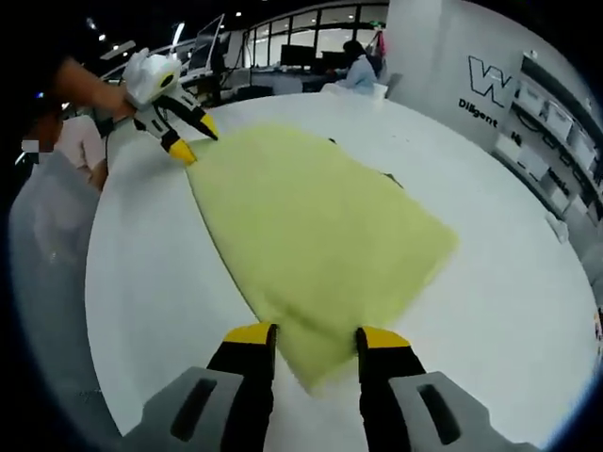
Not the pixel distance, the real one: how far is the spot at pixel (456, 138) from the garment located at (320, 235)?
74.2 cm
Camera-to-spot at pixel (343, 113) range?
45.9 cm
Please verify whether the lens is less than 11 cm from the garment located at (320, 235). Write 1 for yes and 0 for no.
0
please estimate depth for the spot at pixel (456, 138)
54.1 cm
I'm trying to figure out if the spot at pixel (298, 244) or the spot at pixel (427, 113) is closer to the camera. Which?
The spot at pixel (298, 244)
